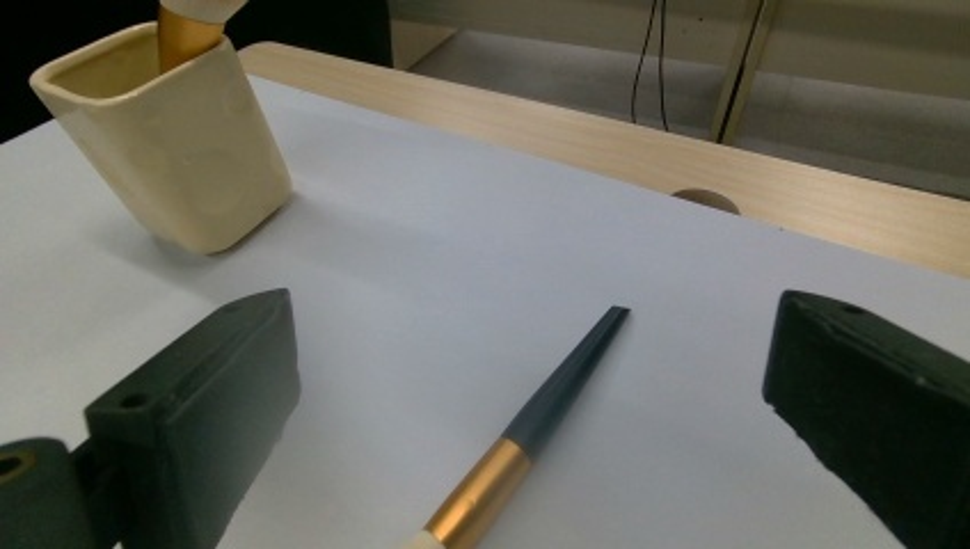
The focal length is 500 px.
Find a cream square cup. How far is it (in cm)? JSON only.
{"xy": [170, 131], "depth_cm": 25.1}
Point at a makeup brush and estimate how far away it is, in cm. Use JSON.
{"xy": [456, 527], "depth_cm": 17.8}
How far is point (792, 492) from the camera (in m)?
0.193
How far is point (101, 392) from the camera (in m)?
0.250
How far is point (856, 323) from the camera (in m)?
0.075
